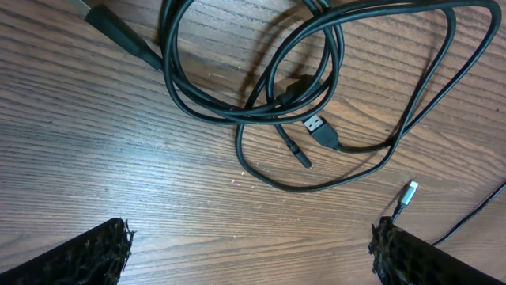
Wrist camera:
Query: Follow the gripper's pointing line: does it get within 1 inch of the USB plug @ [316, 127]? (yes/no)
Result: no
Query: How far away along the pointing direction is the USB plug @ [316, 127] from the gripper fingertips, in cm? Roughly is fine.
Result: Approximately 11 centimetres.
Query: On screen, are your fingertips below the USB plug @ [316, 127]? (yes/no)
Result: Yes.
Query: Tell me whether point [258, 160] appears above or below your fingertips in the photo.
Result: Above.
